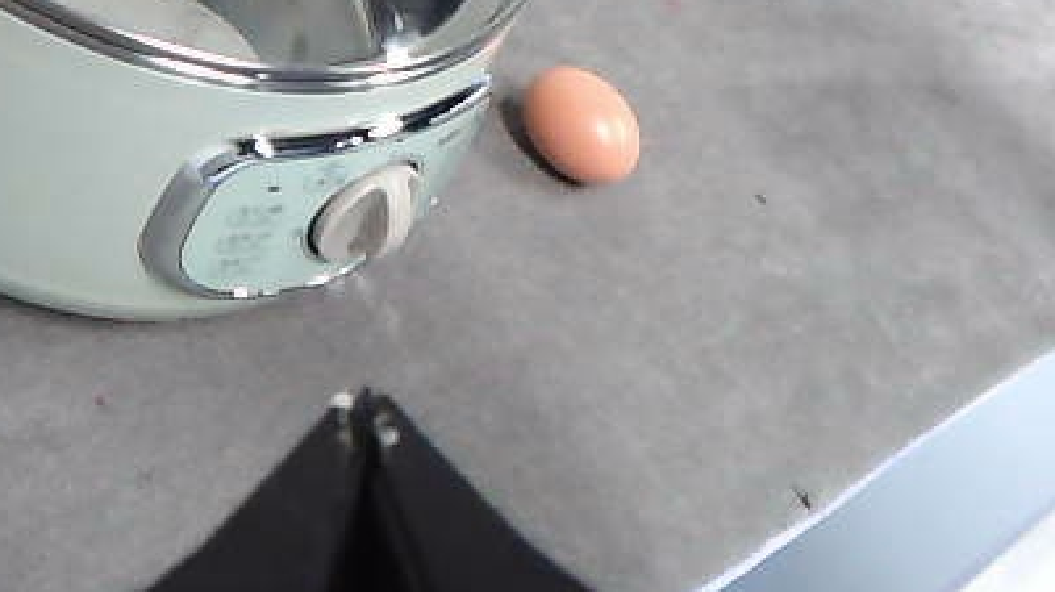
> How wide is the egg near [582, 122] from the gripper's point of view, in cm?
5.8 centimetres
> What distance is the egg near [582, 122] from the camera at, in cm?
52.1 centimetres
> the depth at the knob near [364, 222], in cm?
35.6 centimetres
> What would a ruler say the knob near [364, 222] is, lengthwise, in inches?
1.4 inches
